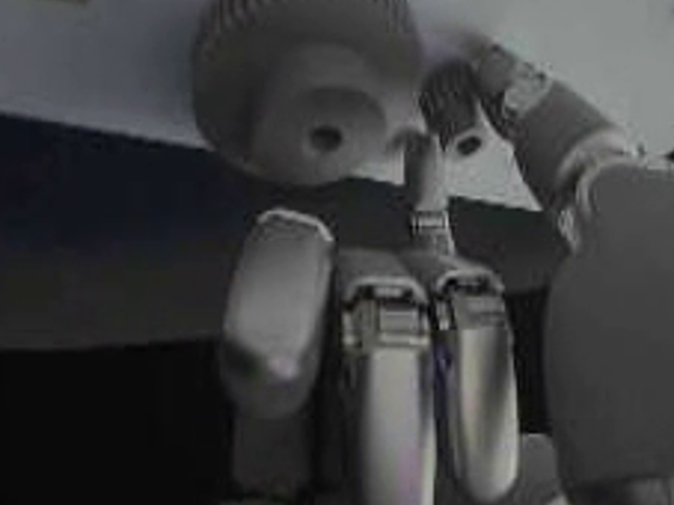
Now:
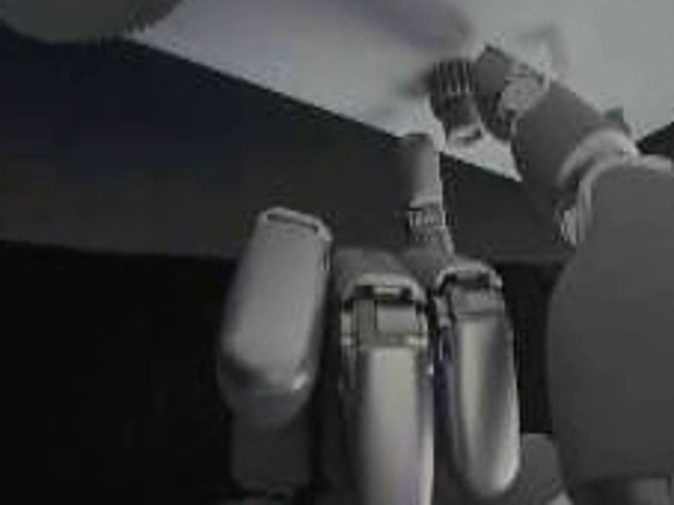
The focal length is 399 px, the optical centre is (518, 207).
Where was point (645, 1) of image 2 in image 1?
[658, 77]
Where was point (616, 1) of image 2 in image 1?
[638, 83]
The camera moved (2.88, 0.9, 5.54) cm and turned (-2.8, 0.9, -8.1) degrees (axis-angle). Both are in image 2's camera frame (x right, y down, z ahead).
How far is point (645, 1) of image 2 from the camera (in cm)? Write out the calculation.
In image 1: (658, 77)
Lens distortion: too large to triangulate
Estimated depth: about 13.7 cm
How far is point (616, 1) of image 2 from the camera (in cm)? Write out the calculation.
In image 1: (638, 83)
Lens distortion: too large to triangulate
Estimated depth: about 13.2 cm
